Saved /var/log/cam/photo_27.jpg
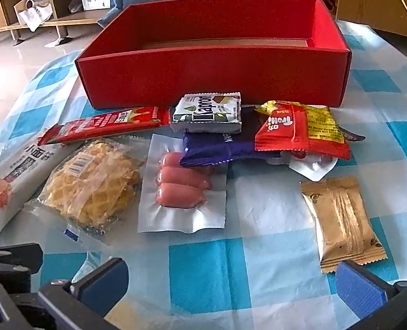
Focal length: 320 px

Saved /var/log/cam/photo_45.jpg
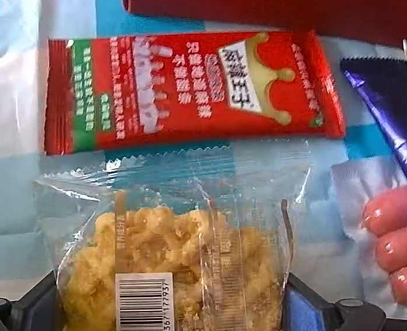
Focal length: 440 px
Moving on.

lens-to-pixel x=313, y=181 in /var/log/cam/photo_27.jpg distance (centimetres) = 22.7
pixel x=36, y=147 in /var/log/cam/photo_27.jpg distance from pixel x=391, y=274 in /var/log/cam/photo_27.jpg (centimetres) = 34.6
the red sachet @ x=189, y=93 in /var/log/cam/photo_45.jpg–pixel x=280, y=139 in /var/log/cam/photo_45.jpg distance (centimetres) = 4.6
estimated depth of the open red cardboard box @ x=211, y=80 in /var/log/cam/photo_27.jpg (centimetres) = 31.2
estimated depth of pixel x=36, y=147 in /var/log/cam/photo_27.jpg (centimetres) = 30.4
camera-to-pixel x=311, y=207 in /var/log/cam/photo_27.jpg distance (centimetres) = 22.8
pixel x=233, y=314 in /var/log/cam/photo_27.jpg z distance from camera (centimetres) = 19.2
